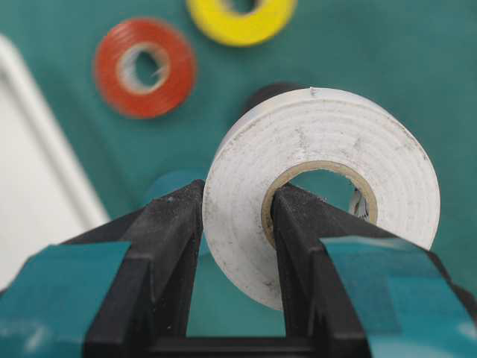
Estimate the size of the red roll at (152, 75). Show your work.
Physical size ≈ 7.6 cm
Endpoints: (106, 36), (182, 101)
Size in pixels = √((182 - 106)² + (101 - 36)²) = 100 px
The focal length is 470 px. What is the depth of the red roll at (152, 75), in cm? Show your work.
Distance = focal length · physical size / size in pixels = 470 · 7.6 / 100 = 35.7 cm
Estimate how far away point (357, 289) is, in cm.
7.9
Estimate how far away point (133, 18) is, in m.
0.374
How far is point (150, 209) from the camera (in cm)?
12.7
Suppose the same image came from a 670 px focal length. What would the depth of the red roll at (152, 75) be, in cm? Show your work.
Distance = focal length · physical size / size in pixels = 670 · 7.6 / 100 = 50.9 cm
